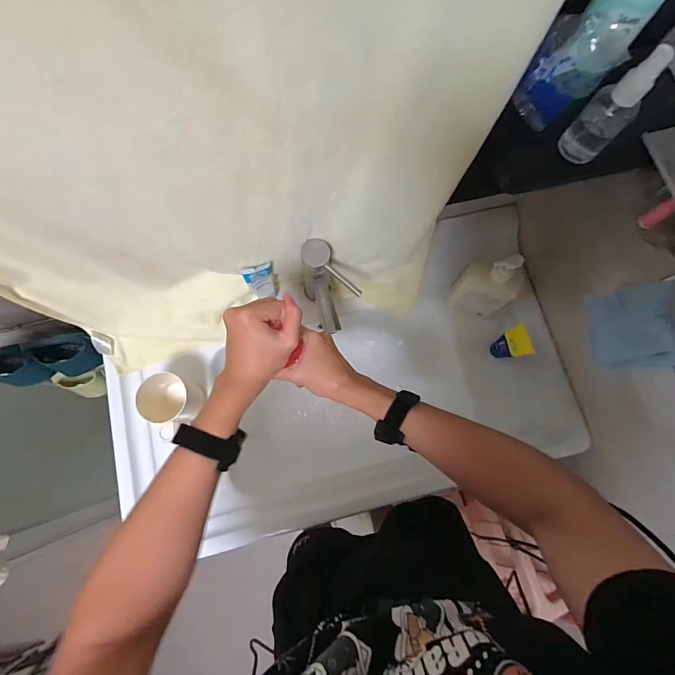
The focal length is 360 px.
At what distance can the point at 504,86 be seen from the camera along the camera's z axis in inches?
11.68

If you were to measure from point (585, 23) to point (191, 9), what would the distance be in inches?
12.93

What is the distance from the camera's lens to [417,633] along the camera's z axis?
1.115 ft

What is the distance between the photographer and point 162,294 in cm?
62.0

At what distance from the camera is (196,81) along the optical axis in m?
0.254

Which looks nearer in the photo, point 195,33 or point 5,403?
point 195,33

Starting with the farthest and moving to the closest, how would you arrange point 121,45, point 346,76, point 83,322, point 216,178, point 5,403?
point 5,403 > point 83,322 > point 216,178 > point 346,76 > point 121,45

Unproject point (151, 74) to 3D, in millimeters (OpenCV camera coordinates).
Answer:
(-124, -175, 242)

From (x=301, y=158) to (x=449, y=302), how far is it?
1.484ft

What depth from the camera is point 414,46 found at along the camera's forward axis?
0.268m

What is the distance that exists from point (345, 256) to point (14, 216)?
41.8 centimetres

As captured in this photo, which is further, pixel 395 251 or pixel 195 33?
pixel 395 251

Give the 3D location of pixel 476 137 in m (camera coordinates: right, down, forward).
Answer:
(0.132, -0.190, 0.346)

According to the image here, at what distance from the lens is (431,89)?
0.303m

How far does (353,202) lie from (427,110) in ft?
0.516

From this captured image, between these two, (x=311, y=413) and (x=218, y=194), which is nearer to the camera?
(x=218, y=194)

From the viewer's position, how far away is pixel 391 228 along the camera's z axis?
524 mm

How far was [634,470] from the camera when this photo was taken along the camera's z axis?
1.743 ft

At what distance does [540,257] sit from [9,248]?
0.805 metres

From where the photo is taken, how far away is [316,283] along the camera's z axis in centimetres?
59.2

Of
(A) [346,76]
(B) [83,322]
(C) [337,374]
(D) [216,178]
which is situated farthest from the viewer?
(B) [83,322]

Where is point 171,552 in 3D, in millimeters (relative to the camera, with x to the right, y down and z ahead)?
(-140, 182, 308)

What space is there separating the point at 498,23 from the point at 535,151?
15.9 cm
